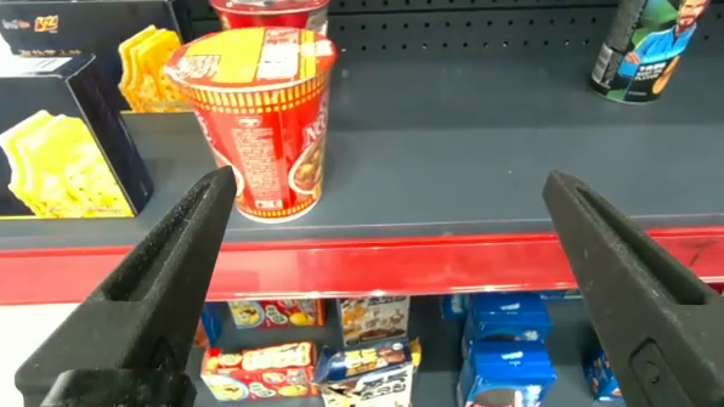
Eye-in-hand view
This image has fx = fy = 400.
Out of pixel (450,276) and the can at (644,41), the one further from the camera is the can at (644,41).
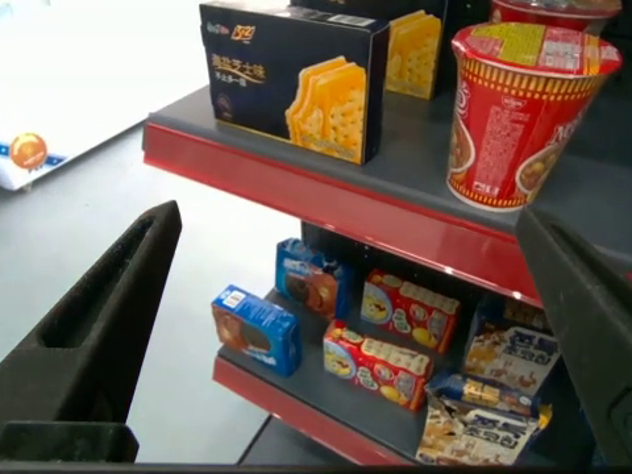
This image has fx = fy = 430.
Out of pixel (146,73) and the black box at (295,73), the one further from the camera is pixel (146,73).
